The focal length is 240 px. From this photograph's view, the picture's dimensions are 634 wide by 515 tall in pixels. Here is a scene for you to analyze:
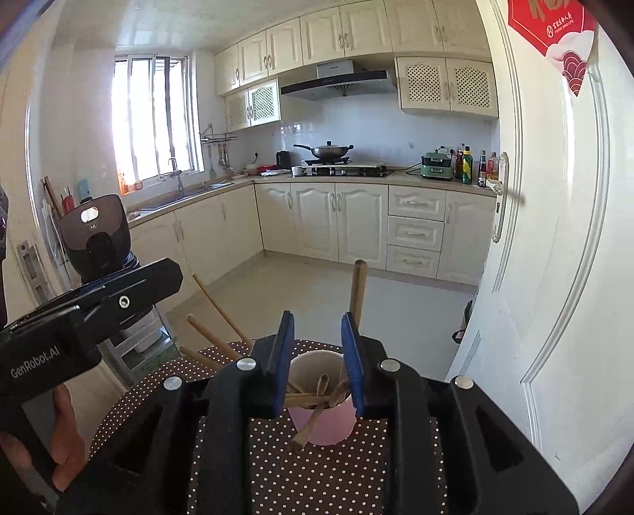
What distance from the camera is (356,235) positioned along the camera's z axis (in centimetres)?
182.9

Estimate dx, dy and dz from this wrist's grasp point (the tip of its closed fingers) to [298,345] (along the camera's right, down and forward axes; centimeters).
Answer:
(-3.1, 11.6, 27.9)

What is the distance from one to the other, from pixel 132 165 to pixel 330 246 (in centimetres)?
186.5

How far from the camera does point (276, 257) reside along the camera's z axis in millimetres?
2315

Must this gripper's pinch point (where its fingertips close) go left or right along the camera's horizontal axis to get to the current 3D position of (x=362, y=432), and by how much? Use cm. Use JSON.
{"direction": "right", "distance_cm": 5.9}

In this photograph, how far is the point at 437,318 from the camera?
1352mm

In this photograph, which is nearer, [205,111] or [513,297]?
[513,297]

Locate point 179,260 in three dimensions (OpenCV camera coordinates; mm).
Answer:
(-952, 19, 1525)

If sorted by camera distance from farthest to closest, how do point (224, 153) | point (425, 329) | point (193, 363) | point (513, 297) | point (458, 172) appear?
point (224, 153)
point (458, 172)
point (425, 329)
point (513, 297)
point (193, 363)

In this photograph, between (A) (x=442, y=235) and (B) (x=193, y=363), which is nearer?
(B) (x=193, y=363)

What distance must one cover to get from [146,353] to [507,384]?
1213 millimetres

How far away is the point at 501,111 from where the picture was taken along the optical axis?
0.410 m

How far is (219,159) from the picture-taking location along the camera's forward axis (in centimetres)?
229.2

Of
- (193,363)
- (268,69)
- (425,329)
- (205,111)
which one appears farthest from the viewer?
(205,111)

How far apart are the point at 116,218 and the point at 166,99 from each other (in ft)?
6.004

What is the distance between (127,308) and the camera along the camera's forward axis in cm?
8.0

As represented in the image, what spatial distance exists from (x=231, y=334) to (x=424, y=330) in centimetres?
114.4

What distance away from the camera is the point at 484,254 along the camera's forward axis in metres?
1.383

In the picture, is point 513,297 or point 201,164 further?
point 201,164

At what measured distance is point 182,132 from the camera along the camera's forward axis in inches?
74.99

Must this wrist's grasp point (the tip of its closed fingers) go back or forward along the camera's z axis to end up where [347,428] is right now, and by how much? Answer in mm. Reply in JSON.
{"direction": "forward", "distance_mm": 104}

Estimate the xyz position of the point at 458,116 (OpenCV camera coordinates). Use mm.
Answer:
(1095, -1086, 1408)

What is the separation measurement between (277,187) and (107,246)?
1.537 meters

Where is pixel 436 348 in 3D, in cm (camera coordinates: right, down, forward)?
(65.0, 49.1, 114.0)

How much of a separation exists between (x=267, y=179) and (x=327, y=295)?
1.106 m

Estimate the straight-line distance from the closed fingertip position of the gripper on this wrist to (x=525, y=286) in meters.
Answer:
0.488

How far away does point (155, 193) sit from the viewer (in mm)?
1753
